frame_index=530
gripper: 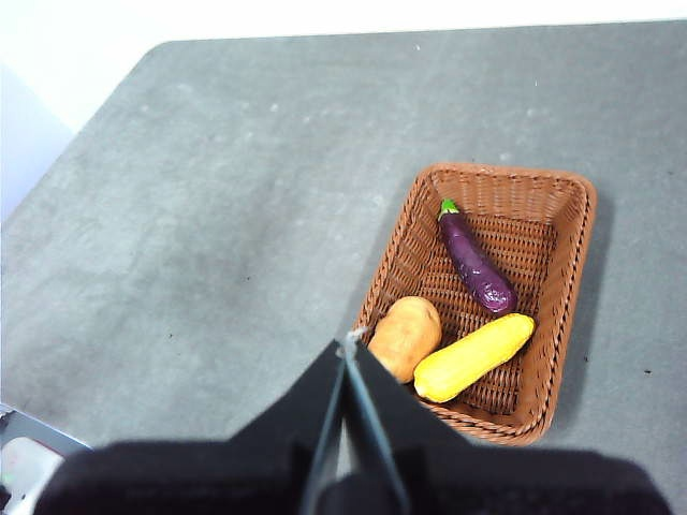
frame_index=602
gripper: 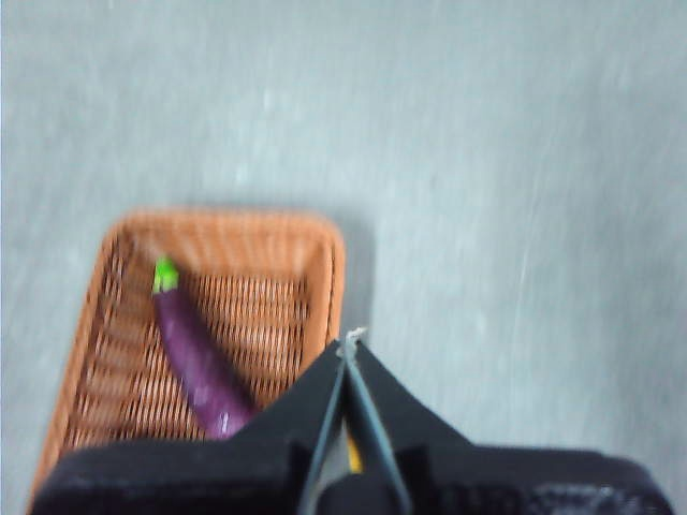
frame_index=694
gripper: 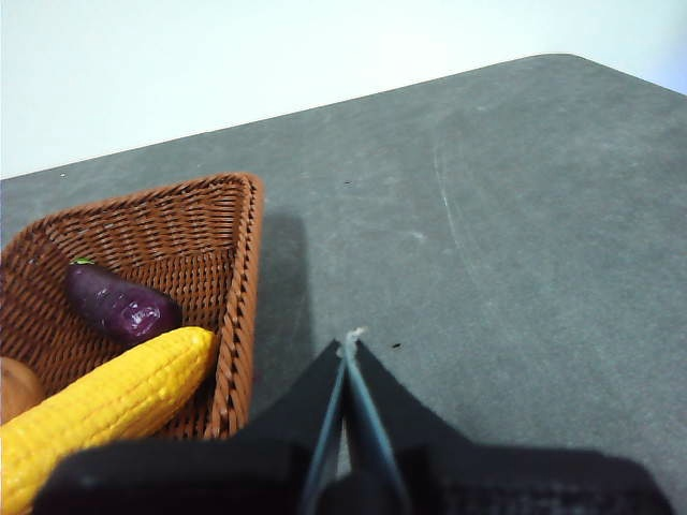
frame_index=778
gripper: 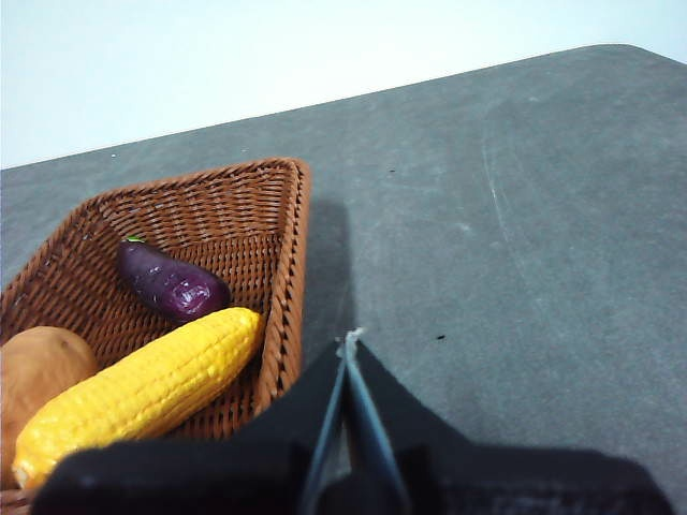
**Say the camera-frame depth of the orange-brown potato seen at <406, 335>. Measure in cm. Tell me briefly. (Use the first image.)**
45.2 cm, roughly.

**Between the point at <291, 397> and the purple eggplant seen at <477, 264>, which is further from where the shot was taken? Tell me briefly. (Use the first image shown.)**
That's the purple eggplant seen at <477, 264>.

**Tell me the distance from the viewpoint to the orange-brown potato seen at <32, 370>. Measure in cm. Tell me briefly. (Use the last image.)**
Its depth is about 22.5 cm.

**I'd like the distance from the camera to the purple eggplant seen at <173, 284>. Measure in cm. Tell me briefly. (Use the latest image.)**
28.7 cm from the camera.

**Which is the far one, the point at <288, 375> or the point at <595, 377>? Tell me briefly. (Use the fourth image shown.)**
The point at <595, 377>, it's more distant.

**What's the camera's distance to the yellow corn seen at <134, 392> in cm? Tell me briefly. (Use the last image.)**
The depth is 21.3 cm.

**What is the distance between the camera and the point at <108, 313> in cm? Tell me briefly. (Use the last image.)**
Around 34.6 cm.

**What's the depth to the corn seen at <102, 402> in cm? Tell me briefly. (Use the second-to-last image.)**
The corn seen at <102, 402> sits about 21.7 cm away.

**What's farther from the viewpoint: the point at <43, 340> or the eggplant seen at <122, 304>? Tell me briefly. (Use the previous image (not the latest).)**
The point at <43, 340> sits farther back.

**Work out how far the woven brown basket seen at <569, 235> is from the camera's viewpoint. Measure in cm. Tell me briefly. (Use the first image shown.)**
49.2 cm.

